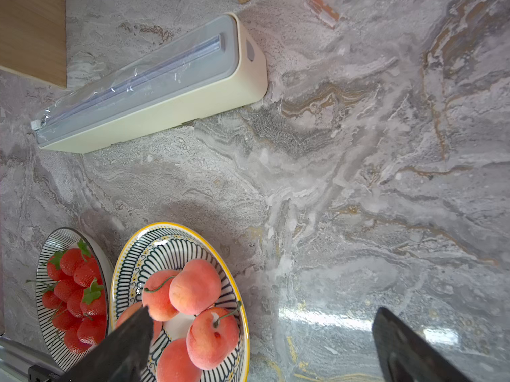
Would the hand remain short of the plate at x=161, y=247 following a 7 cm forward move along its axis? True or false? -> True.
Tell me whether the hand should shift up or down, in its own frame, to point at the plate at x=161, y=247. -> Down.
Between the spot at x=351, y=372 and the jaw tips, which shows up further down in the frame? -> The spot at x=351, y=372.
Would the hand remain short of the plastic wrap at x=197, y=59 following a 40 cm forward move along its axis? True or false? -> False.
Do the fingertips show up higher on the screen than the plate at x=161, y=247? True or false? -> False.
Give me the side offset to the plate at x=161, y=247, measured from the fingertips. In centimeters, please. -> Left: 12.6 cm.
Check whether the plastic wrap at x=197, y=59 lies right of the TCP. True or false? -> False.
